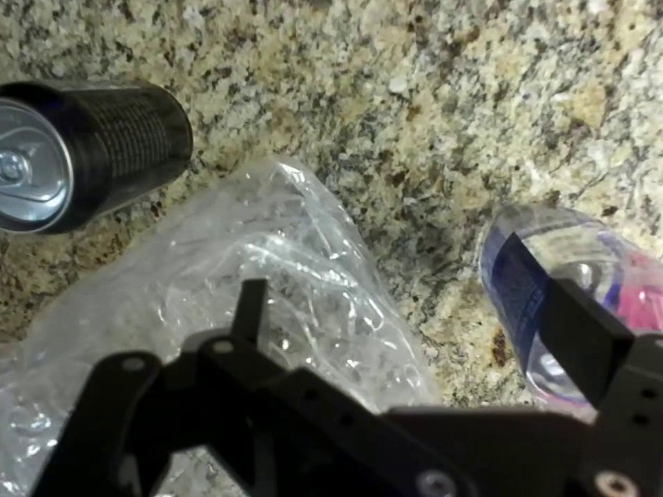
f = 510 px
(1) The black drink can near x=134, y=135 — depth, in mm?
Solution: 233 mm from the camera.
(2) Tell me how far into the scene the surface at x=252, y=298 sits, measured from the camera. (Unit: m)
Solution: About 0.141 m.
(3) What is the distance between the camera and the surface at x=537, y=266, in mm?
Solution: I'd estimate 216 mm.
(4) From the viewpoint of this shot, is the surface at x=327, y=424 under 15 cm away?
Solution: yes
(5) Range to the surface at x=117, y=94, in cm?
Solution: About 23.9 cm from the camera.
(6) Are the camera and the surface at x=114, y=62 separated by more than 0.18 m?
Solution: yes
